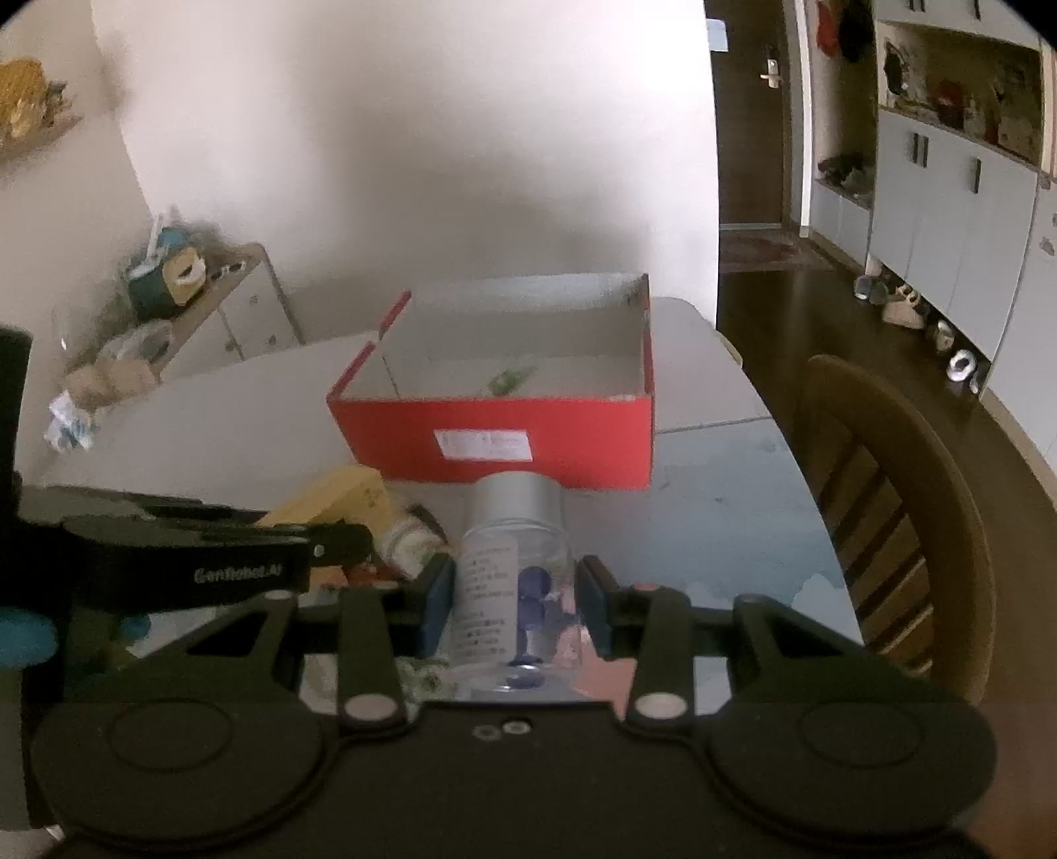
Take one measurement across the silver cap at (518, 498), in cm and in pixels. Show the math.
Physical size: about 3.0 cm
Edges: (469, 500), (561, 498)
Apparent size = sqrt((561 - 469)^2 + (500 - 498)^2) = 92 px
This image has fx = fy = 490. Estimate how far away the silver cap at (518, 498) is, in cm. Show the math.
Depth = focal length * physical size / apparent size = 490 * 3.0 / 92 = 16.0 cm
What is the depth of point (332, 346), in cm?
69.2
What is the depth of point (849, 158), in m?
1.91
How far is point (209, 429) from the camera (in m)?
0.60
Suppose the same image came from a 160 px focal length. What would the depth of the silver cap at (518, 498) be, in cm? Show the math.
Depth = focal length * physical size / apparent size = 160 * 3.0 / 92 = 5.2 cm
